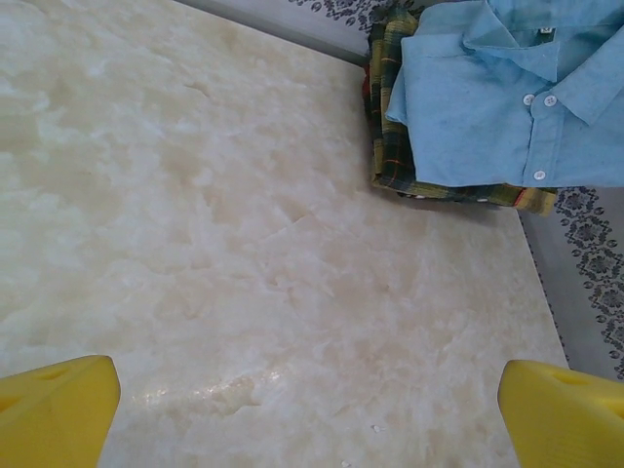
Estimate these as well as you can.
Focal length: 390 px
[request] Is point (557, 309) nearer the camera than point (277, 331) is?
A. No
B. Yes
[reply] A
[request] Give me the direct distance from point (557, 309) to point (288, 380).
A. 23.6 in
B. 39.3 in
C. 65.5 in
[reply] A
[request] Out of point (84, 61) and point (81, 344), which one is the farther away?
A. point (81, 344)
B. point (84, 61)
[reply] B
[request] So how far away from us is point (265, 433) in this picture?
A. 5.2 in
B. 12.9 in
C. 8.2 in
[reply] B
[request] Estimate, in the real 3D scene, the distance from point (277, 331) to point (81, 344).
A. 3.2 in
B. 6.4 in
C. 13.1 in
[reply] B
